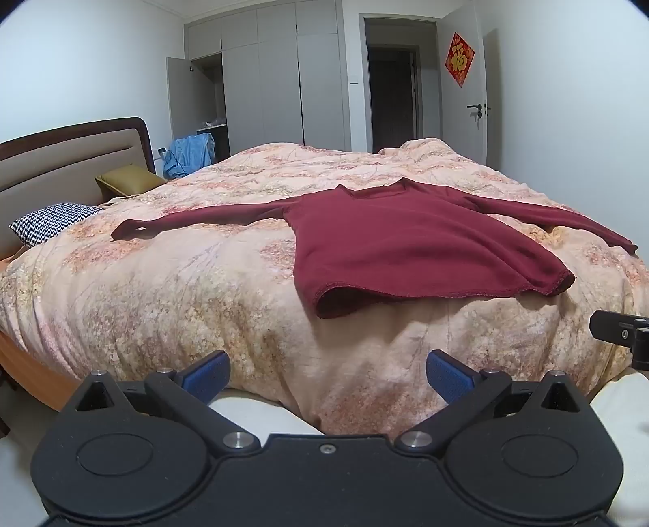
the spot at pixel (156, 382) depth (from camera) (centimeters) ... 8.1
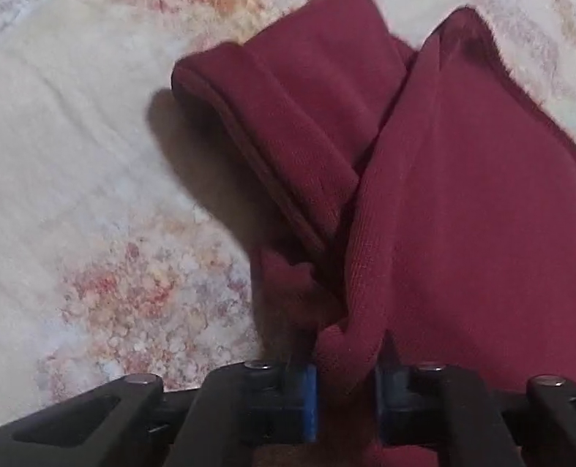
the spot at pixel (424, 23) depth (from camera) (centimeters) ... 32.9
